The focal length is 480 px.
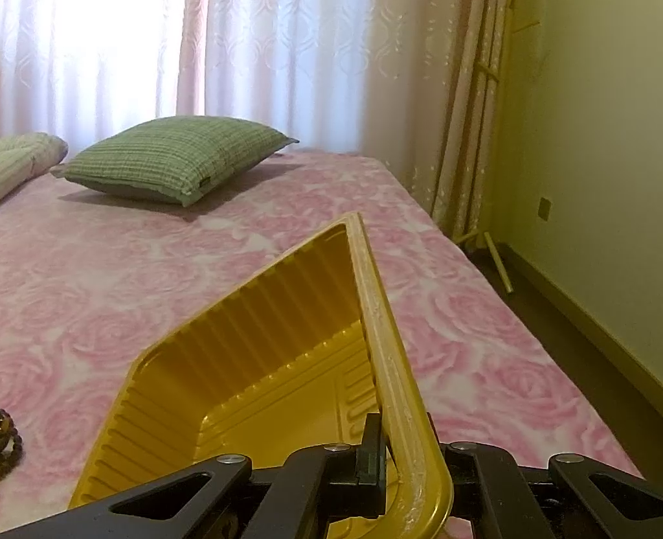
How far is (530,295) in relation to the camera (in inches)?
72.50

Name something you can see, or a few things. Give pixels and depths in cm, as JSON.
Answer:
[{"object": "wooden rack", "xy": [496, 74], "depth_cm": 177.3}, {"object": "yellow tray", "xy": [269, 353], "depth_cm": 32.9}]

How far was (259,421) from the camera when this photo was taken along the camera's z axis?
0.27 m

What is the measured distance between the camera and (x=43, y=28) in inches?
62.20

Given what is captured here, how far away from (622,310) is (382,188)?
0.94 metres

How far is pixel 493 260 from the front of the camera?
6.788 ft

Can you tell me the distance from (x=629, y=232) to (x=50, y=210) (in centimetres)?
156.2

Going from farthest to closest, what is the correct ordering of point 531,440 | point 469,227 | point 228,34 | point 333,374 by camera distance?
1. point 469,227
2. point 228,34
3. point 531,440
4. point 333,374

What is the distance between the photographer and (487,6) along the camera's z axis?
1.67 m

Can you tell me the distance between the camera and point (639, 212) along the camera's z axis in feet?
4.09

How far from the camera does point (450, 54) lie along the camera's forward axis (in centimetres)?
174.9

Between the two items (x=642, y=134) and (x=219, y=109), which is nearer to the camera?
(x=642, y=134)

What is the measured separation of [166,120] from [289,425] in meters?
0.98

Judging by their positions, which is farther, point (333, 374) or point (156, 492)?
point (333, 374)

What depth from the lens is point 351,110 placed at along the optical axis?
1.85 meters

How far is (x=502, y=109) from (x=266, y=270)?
6.086 ft

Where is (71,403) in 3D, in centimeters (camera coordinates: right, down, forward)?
(-21.5, 10.2, 34.2)

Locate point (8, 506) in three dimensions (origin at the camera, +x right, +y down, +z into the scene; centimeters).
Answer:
(-22.0, 14.5, 23.7)
